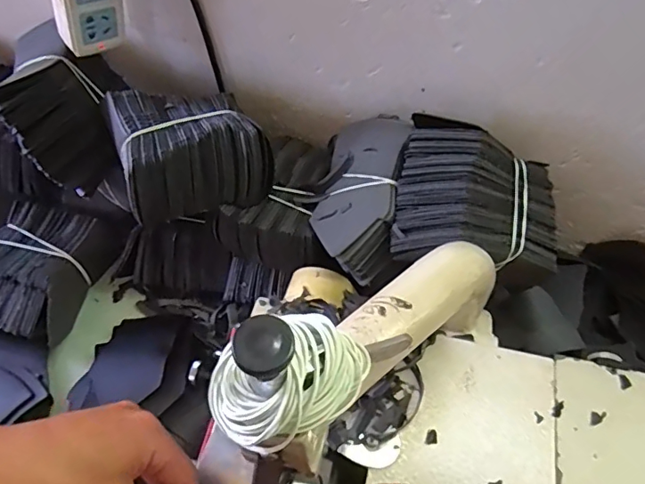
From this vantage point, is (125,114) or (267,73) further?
(267,73)

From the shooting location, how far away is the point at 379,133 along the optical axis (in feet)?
1.54

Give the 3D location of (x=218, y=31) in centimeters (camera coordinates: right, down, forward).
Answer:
(-10.2, -20.7, 49.1)

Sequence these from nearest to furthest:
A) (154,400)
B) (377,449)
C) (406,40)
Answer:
(377,449) < (406,40) < (154,400)

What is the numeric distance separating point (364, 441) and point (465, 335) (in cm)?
12.3

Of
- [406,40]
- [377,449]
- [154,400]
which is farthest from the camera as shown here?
[154,400]

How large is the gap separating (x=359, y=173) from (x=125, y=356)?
1.015 feet

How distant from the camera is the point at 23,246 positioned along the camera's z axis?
0.56m

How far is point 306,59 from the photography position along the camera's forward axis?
1.593 feet

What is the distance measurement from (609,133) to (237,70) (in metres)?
0.36

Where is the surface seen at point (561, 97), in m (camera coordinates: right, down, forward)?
(0.208, -0.126, 0.434)

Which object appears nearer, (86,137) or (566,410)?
(566,410)

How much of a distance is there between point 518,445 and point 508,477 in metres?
0.03

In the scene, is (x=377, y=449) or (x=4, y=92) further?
(x=4, y=92)

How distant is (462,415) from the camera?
380 millimetres

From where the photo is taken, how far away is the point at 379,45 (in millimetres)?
447

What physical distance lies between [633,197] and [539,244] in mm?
160

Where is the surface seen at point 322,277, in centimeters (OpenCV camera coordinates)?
(0.0, 3.2, 45.1)

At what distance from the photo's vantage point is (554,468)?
358 mm

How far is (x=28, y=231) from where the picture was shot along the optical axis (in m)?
0.57

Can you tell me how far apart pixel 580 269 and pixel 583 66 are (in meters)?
0.22

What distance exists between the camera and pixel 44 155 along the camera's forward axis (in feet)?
1.59

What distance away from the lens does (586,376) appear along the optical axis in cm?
39.6
